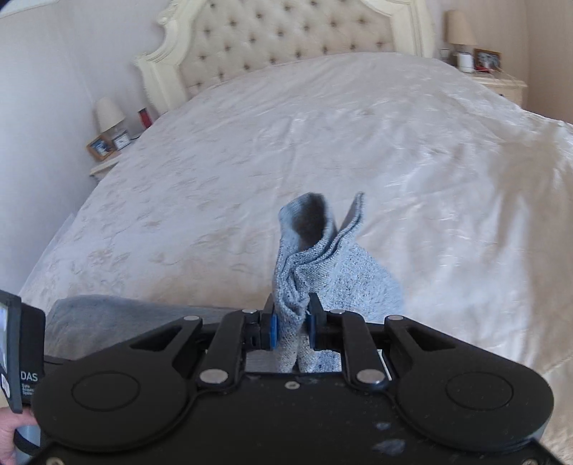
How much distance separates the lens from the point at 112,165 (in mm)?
1451

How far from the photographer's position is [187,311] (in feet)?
1.190

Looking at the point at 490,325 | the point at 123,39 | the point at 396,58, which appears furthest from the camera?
the point at 123,39

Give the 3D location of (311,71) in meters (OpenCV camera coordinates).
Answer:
(0.082, -0.808, 1.124)

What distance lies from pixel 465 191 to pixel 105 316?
68.9cm

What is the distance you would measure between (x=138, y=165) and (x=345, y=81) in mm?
949

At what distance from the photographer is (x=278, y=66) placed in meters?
1.306

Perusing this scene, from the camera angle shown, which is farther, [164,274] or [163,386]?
[164,274]

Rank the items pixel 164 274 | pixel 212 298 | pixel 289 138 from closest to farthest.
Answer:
pixel 212 298
pixel 164 274
pixel 289 138

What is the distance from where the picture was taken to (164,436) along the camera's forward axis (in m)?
0.035

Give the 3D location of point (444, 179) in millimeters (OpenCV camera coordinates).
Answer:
(280, -105, 432)

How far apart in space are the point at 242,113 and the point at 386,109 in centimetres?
59.2

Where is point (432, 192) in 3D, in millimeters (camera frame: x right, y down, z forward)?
(242, -76, 418)

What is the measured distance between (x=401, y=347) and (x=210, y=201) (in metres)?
0.555

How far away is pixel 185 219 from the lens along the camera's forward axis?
54.3cm

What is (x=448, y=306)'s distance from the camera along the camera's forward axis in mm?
280

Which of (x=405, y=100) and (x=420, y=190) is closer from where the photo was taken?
(x=420, y=190)

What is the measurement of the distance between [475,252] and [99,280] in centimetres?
71.5

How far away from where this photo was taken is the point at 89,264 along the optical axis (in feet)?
1.718

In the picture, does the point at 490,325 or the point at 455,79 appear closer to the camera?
the point at 490,325

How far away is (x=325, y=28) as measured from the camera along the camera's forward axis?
121.2 centimetres

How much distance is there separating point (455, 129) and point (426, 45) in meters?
1.236

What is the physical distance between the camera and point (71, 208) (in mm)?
1355
